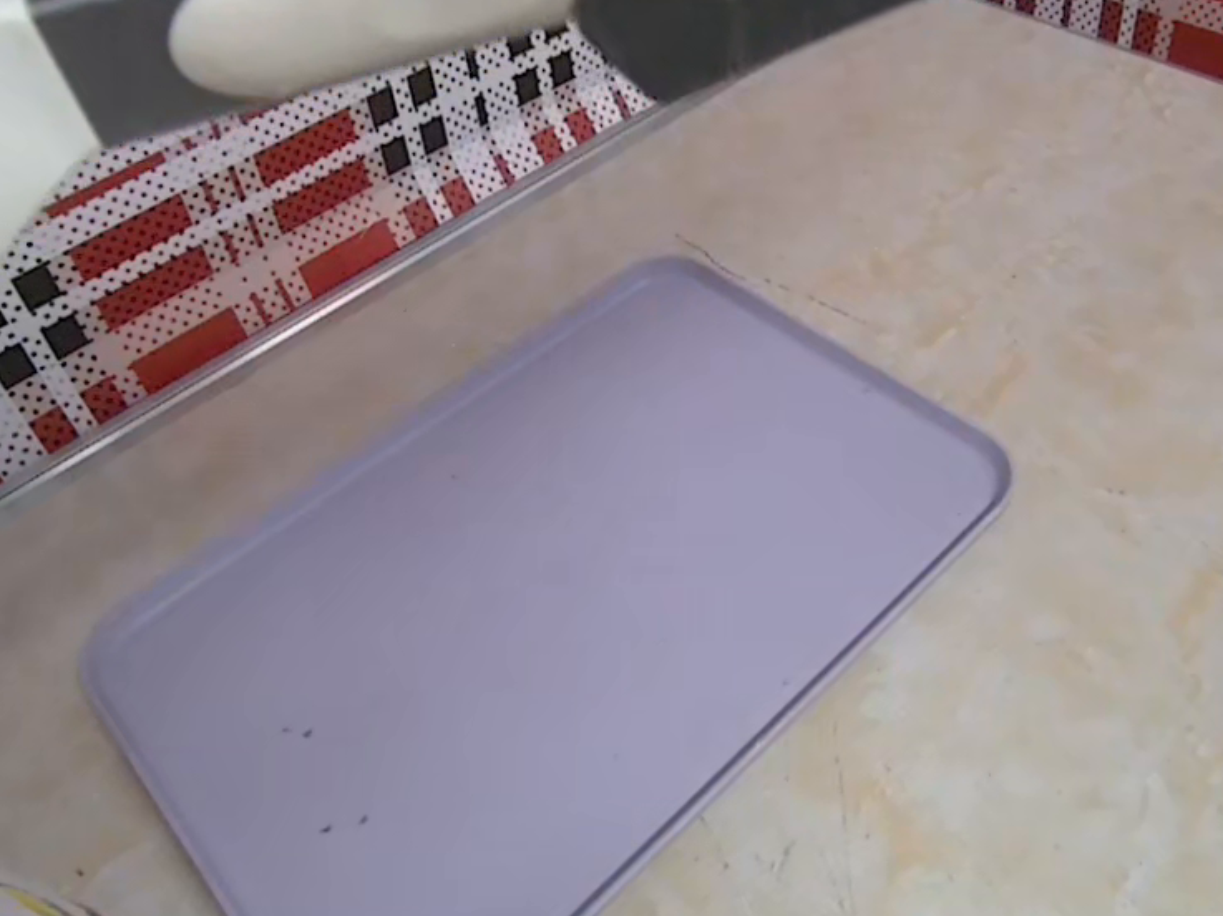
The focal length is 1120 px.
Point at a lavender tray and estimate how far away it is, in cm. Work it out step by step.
Location: (445, 686)
Endpoints: (209, 881), (933, 405)
Size in the image = sqrt((933 - 209)^2 + (881 - 405)^2) = 866 px
Physical size: about 38.5 cm
Depth = focal length * physical size / size in the image = 1120 * 38.5 / 866 = 49.8 cm
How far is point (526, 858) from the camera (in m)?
0.429
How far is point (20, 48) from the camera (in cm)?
10.3
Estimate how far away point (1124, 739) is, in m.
0.446
